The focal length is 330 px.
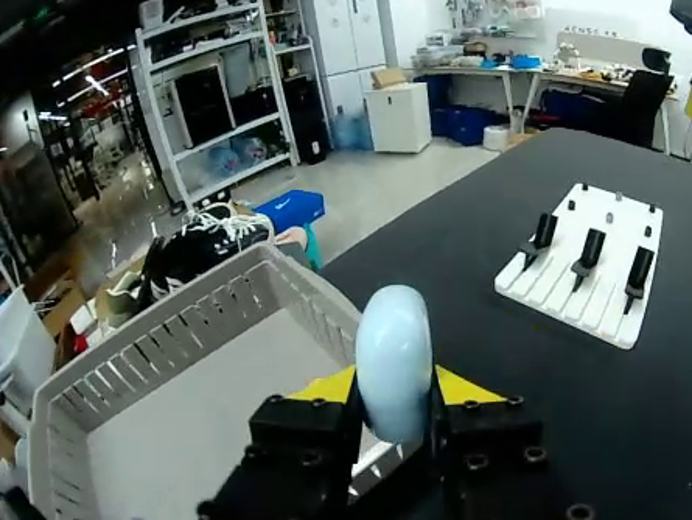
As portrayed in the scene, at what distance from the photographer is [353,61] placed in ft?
9.749

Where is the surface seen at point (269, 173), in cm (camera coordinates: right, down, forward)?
(-79.1, -85.9, 320.0)

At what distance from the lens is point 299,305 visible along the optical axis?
0.309 metres

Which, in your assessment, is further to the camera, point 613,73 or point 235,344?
point 613,73

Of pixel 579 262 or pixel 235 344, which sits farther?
pixel 235 344

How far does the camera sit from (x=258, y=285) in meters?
0.344

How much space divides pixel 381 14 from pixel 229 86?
6.003ft

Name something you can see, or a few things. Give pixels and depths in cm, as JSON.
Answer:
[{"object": "slatted walls", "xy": [193, 323], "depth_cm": 31.1}]

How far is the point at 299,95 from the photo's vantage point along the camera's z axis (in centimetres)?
294.6

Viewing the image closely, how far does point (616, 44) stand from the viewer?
1618 mm

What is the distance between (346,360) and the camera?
10.56 inches

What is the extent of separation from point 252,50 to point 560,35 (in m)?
3.049

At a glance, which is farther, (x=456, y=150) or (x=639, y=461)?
(x=456, y=150)

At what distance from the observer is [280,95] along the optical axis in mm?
2806

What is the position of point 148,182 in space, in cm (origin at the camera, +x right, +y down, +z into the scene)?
(-270.7, -97.4, 376.8)

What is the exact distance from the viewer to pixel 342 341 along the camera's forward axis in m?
0.250

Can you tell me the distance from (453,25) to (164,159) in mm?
3406

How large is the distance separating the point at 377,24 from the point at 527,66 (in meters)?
1.711
